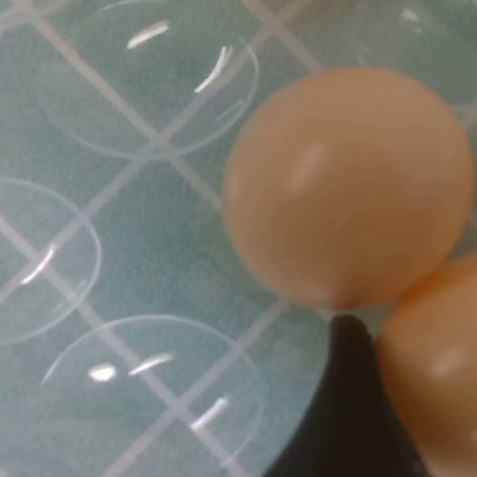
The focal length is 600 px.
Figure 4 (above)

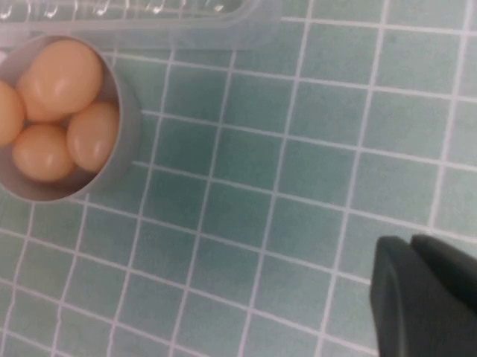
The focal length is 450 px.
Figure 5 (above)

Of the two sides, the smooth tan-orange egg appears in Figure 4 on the right.
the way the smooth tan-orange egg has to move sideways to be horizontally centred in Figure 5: right.
